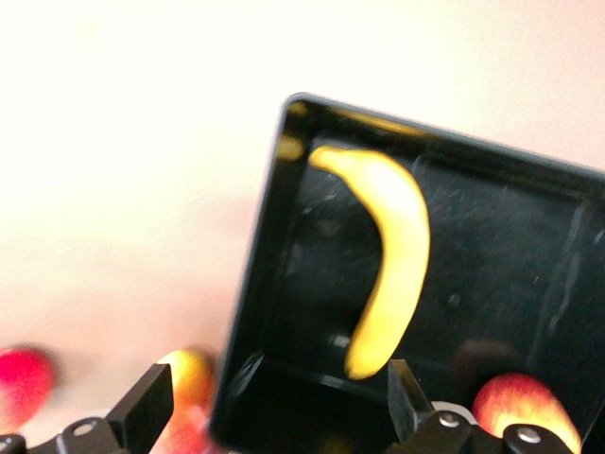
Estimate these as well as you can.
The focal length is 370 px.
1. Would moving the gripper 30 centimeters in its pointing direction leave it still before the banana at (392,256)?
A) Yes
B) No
B) No
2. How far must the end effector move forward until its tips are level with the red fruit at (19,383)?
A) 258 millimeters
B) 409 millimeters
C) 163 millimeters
C) 163 millimeters
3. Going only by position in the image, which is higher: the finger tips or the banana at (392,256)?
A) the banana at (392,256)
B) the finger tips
A) the banana at (392,256)
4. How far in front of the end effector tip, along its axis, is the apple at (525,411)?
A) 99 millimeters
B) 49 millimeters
A) 99 millimeters
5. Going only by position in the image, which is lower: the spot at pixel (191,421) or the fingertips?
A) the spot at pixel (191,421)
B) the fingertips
A) the spot at pixel (191,421)
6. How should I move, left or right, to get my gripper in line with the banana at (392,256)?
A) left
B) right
B) right
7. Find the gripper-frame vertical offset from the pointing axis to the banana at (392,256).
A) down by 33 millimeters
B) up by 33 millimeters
B) up by 33 millimeters
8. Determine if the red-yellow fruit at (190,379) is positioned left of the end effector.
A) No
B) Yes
B) Yes
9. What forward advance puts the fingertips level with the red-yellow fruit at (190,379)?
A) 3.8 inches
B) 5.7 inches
B) 5.7 inches
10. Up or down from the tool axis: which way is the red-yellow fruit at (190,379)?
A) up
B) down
B) down
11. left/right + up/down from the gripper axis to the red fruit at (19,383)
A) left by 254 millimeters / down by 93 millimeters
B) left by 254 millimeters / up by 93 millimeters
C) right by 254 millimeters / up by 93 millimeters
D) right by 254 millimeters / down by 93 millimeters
A) left by 254 millimeters / down by 93 millimeters
